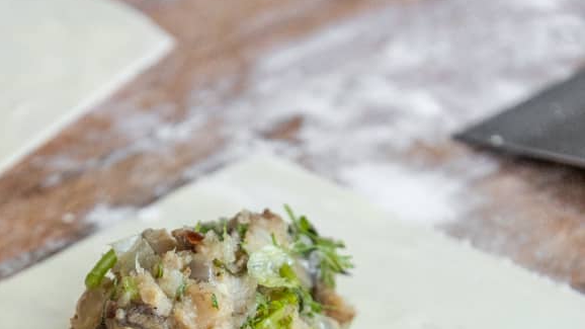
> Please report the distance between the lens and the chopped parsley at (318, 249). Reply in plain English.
Close to 0.313 m.
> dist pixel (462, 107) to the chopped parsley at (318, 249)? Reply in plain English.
Around 0.094 m, point to point.
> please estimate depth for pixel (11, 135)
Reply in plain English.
I'd say 0.379 m.
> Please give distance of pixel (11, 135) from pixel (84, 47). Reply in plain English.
Close to 0.039 m.
